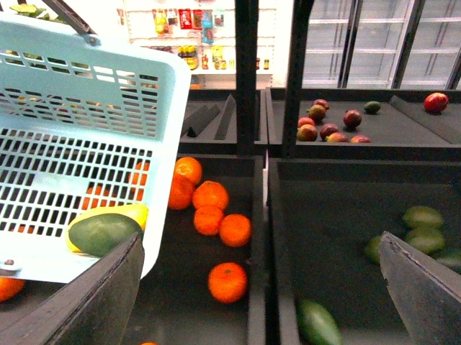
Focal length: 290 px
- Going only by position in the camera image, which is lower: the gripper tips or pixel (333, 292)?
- pixel (333, 292)
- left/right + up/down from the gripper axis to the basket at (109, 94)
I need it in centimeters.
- left: 19.1 centimetres, down: 3.8 centimetres
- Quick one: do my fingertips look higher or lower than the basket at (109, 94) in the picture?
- lower
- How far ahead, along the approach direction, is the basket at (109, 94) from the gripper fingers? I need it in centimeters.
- 35.3 centimetres
